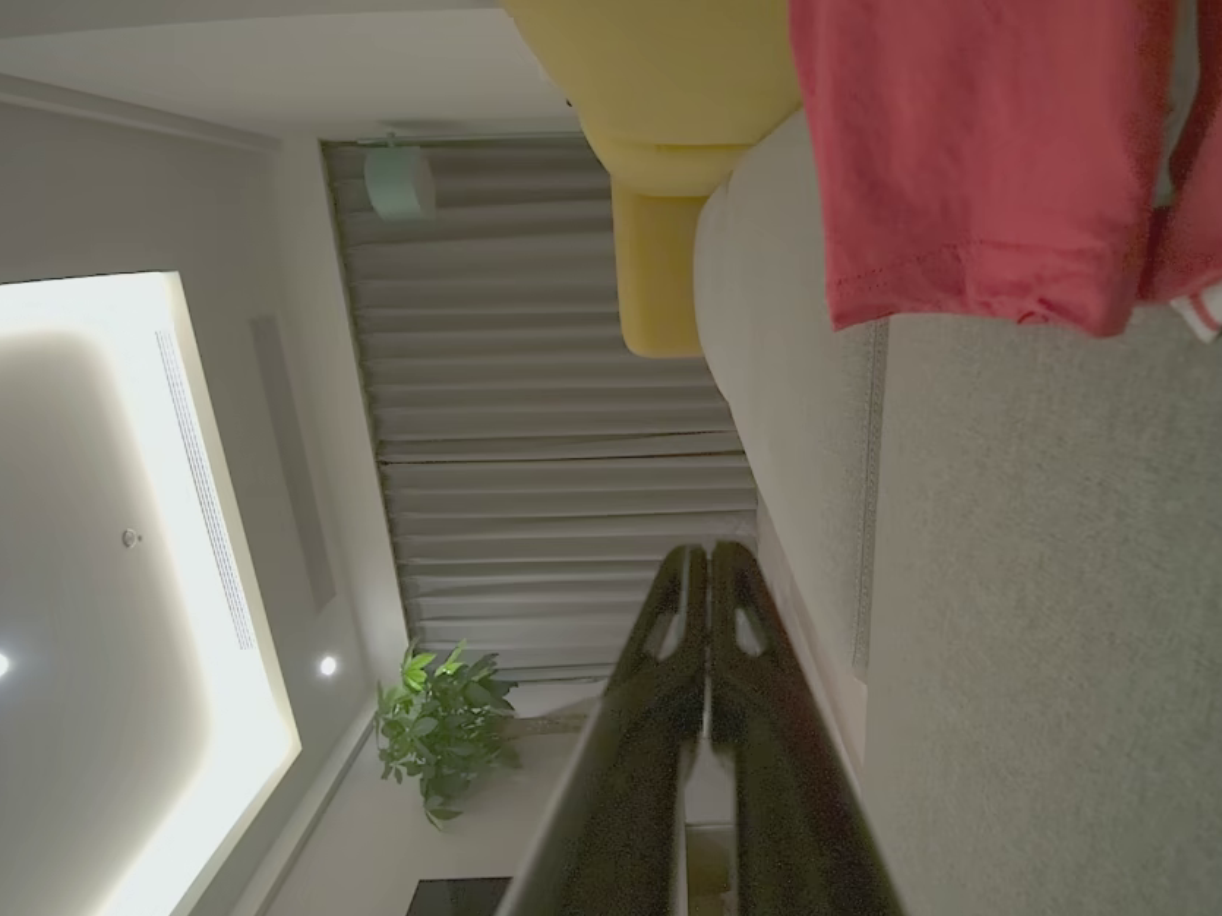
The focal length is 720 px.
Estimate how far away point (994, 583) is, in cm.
24.0
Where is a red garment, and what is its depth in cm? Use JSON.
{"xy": [984, 31], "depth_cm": 16.4}
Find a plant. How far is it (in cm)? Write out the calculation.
Position in the image: (444, 711)
Edges: (379, 745), (506, 727)
Apparent size = √((506 − 379)² + (745 − 727)²) = 128 px
Actual size ≈ 58.3 cm
Distance = focal length × actual size / apparent size = 720 × 58.3 / 128 = 327.9 cm
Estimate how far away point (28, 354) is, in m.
2.130
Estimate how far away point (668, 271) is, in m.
2.694
